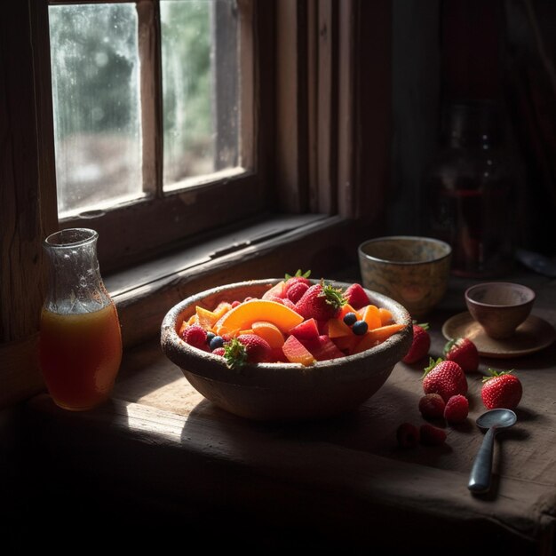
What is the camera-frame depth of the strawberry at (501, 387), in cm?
120.1
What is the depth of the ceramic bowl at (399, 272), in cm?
152.6
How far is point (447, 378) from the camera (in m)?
1.237
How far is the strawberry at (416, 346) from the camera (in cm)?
135.8
